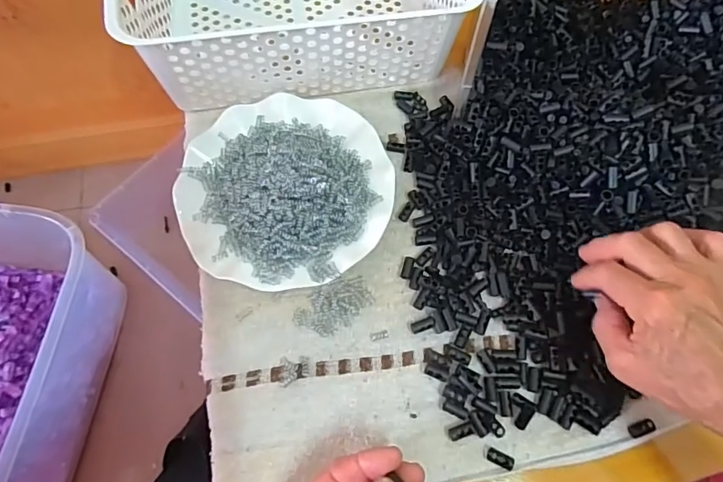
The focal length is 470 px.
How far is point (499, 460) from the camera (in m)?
0.347
